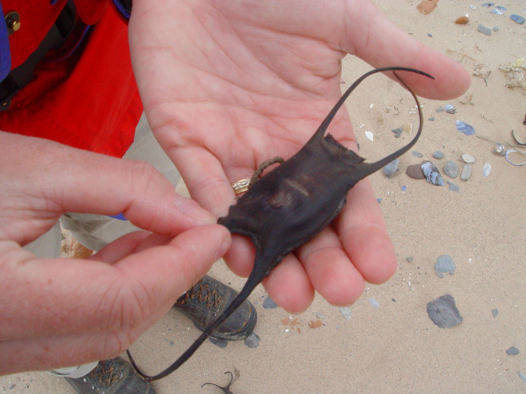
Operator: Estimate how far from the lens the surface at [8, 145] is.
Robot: 43.5 centimeters
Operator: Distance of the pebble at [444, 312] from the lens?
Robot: 77.4 centimeters
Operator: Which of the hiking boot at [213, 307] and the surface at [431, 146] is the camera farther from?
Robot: the surface at [431, 146]
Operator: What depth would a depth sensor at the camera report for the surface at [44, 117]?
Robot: 55.8 centimeters
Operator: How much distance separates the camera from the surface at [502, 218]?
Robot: 86.6 centimeters
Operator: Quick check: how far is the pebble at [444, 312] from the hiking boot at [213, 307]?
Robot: 38.1 centimeters
